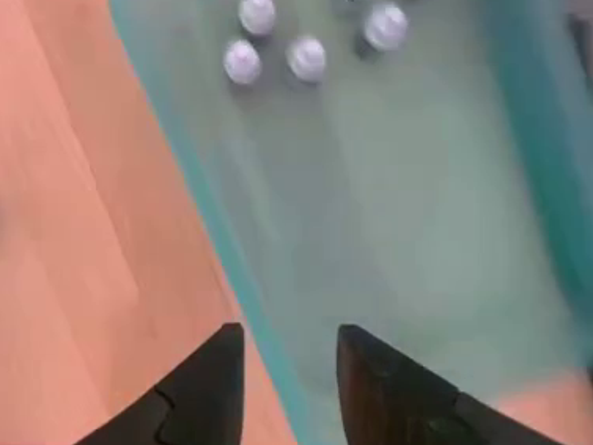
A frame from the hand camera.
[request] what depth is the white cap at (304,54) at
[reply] 252 mm
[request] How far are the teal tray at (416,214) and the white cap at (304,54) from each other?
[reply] 113 mm
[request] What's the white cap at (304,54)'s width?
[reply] 20 mm
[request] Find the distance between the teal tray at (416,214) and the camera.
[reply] 300 mm
